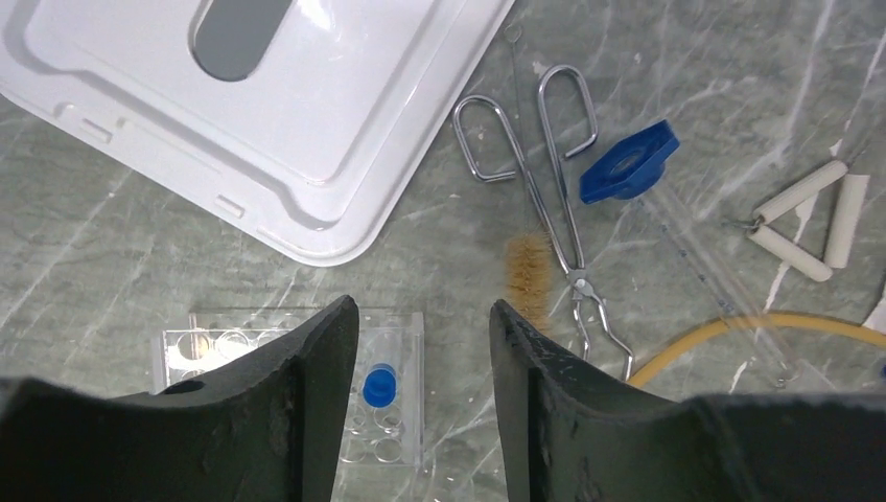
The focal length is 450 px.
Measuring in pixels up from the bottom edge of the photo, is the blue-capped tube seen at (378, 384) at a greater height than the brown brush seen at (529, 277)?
no

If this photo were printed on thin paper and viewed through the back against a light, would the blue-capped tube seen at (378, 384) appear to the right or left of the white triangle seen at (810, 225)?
right

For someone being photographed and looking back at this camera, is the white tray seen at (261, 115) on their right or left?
right

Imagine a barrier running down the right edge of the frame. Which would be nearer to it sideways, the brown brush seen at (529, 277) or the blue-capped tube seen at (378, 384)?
the brown brush

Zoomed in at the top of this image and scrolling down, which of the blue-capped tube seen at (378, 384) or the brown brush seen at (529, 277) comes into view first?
the brown brush

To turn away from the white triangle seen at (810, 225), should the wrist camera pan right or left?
left

